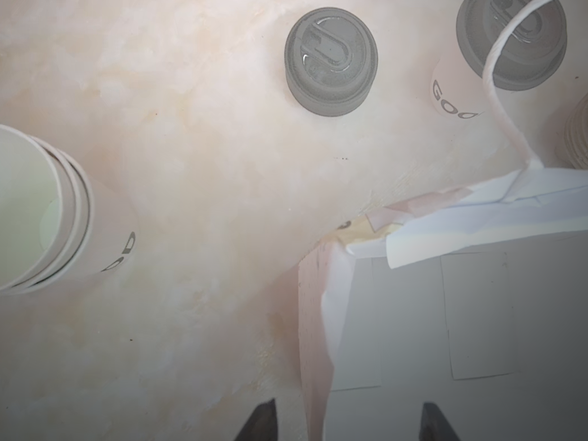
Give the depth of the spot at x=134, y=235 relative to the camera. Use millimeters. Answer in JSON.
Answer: {"estimate_mm": 358}
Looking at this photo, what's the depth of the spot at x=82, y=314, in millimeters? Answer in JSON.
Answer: {"estimate_mm": 362}
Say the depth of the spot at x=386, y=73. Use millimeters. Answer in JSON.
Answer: {"estimate_mm": 385}
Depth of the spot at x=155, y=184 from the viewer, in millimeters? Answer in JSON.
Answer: {"estimate_mm": 374}
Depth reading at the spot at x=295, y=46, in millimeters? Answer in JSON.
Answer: {"estimate_mm": 338}
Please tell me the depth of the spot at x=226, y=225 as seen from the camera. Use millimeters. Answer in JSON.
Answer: {"estimate_mm": 369}
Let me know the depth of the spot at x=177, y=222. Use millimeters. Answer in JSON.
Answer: {"estimate_mm": 370}
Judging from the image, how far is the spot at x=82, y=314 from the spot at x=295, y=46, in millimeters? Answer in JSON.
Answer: {"estimate_mm": 287}
